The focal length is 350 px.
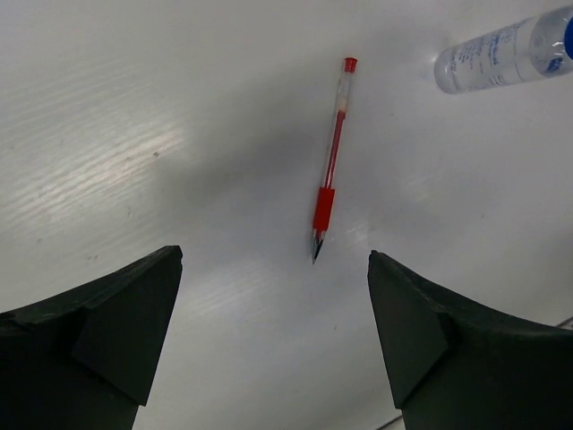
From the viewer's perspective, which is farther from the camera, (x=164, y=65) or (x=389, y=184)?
(x=389, y=184)

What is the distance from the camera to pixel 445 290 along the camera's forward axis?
99mm

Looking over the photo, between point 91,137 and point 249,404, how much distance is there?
218mm

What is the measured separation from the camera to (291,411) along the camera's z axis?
278 millimetres

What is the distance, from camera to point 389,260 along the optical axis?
128 millimetres

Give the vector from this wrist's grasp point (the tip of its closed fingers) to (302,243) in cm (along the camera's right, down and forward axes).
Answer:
(1.7, 0.1, 9.8)

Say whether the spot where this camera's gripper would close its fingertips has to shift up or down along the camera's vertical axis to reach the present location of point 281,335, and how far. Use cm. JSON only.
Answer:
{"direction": "down", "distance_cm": 7.0}

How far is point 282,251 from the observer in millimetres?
246

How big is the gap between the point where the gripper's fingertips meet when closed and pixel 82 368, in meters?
0.083

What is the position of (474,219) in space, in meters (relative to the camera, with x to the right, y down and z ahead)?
(0.147, 0.001, 0.274)

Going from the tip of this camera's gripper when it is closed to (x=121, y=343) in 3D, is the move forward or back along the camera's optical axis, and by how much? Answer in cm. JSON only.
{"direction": "back", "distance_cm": 5.2}

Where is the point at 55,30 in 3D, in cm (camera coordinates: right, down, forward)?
(-12.6, -10.2, 19.0)

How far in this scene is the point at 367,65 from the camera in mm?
230

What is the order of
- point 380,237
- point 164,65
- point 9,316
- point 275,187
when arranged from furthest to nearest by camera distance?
1. point 380,237
2. point 275,187
3. point 164,65
4. point 9,316

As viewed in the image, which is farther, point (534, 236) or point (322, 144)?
point (534, 236)

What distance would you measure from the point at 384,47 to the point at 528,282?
23.3 cm

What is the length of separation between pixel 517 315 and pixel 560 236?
0.254 feet

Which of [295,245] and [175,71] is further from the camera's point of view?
[295,245]

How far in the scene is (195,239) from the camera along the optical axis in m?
0.231

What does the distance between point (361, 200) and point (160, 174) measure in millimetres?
136

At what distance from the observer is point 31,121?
197 millimetres

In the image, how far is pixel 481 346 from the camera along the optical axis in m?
0.062

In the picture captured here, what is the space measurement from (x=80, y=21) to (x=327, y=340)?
26.1cm

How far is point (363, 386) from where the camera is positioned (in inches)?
11.29

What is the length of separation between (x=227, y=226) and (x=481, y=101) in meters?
0.203

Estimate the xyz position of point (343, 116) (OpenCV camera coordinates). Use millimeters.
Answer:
(37, -67, 231)

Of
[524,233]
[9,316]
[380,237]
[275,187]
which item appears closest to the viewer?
[9,316]
